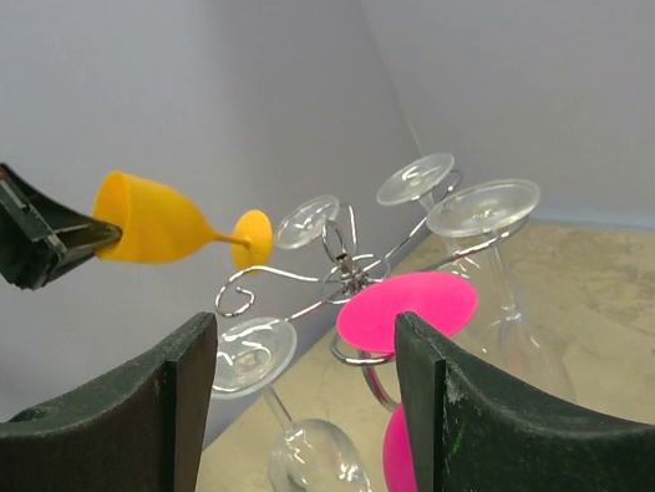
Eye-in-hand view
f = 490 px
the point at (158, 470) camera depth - 9 centimeters
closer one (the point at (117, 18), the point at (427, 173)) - The point at (427, 173)
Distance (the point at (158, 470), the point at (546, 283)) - 73 centimeters
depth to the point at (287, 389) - 81 centimeters
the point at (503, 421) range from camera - 7 centimeters
